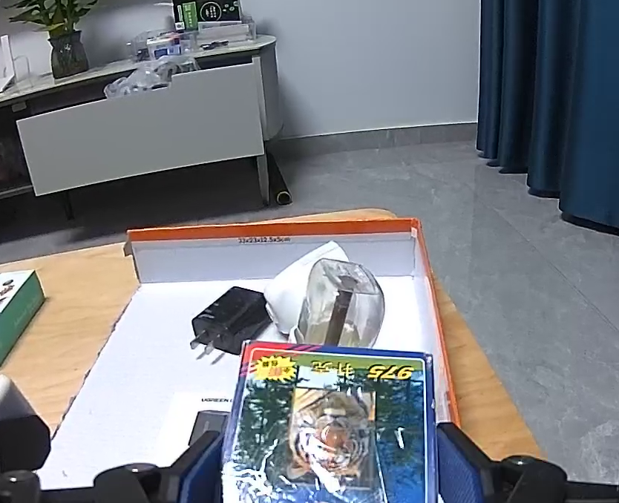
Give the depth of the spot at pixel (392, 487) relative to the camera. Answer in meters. 0.113
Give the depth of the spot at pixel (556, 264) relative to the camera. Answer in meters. 1.088
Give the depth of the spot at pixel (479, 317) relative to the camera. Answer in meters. 0.947
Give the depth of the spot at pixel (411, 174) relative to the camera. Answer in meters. 1.572
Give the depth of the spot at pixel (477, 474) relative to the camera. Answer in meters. 0.093
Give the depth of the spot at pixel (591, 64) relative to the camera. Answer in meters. 1.073
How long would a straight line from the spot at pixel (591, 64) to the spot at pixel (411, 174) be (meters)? 0.632
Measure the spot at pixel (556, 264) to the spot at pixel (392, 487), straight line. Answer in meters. 1.096
